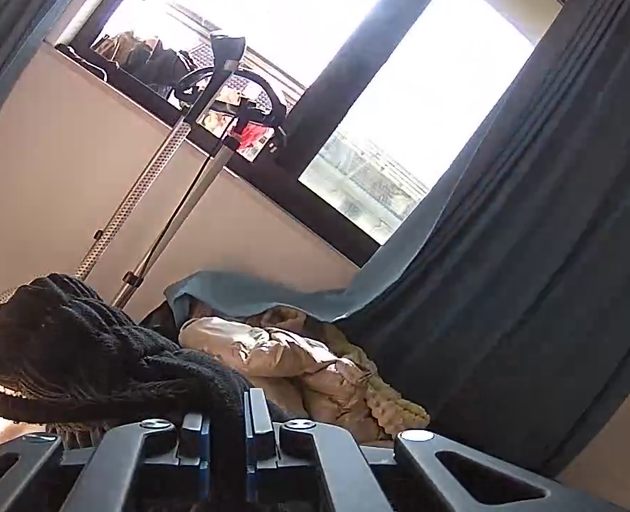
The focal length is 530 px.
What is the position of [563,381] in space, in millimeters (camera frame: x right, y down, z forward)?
(923, 440, 1766)

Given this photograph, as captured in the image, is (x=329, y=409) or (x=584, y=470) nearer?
(x=329, y=409)

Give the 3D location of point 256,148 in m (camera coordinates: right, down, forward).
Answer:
(-0.184, -0.348, 1.701)

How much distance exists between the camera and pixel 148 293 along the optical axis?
1444mm

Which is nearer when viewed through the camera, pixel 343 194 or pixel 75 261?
pixel 75 261

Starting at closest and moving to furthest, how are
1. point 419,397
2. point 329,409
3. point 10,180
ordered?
point 329,409, point 10,180, point 419,397

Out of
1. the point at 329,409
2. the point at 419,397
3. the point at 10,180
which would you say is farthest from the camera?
the point at 419,397

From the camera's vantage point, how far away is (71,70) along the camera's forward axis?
1.447m

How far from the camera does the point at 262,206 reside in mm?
1614

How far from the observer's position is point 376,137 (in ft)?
5.755

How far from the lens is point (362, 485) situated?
3.10 inches

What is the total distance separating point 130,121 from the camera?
1493mm

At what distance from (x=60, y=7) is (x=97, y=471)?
168.6 cm

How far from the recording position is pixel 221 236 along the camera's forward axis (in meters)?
1.600

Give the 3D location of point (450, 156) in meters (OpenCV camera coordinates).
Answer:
(0.469, -0.338, 1.772)

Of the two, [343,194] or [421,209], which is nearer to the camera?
[421,209]

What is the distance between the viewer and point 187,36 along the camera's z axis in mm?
1673

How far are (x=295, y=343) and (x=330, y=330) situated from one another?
0.348 meters

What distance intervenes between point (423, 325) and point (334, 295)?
307 millimetres

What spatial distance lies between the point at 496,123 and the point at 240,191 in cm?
81.7

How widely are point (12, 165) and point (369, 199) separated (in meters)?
1.167

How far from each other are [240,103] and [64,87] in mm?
668

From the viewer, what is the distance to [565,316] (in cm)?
171.5
